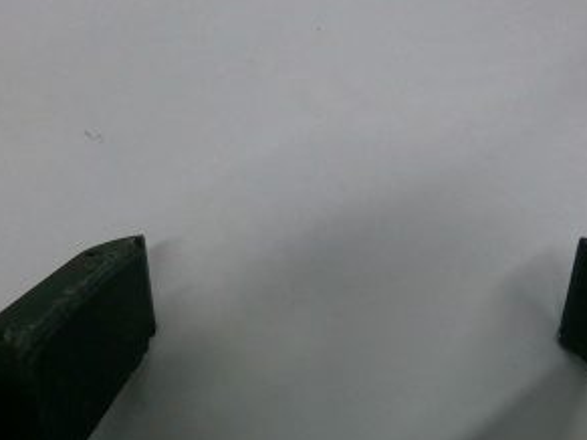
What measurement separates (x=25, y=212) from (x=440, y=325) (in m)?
0.113

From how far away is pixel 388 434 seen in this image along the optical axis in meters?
0.092

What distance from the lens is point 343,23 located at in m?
0.147

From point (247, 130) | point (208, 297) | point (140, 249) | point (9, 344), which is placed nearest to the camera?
point (9, 344)

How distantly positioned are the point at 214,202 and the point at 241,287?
0.083 ft

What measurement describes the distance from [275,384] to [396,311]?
0.108 feet

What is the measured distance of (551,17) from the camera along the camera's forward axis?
0.470ft

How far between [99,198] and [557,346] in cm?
12.2

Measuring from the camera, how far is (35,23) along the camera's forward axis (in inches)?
6.15

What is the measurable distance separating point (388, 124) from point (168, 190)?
65 millimetres

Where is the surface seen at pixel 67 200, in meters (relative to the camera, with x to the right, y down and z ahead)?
(-0.062, -0.005, 0.123)

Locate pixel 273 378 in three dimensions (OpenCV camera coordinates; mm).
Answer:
(-4, 36, 99)

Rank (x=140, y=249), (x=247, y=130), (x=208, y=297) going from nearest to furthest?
(x=140, y=249)
(x=208, y=297)
(x=247, y=130)

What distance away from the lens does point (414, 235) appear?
0.112 metres

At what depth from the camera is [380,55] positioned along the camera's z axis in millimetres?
140

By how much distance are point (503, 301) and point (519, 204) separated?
2.8 centimetres

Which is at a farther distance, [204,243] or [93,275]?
[204,243]

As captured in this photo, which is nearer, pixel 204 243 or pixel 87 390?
pixel 87 390

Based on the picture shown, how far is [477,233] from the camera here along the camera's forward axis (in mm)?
111

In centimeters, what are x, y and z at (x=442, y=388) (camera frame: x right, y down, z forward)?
(3.3, 3.8, 9.5)

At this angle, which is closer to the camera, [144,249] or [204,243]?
[144,249]

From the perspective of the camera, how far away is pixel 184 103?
0.445 feet

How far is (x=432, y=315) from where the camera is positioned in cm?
10.2
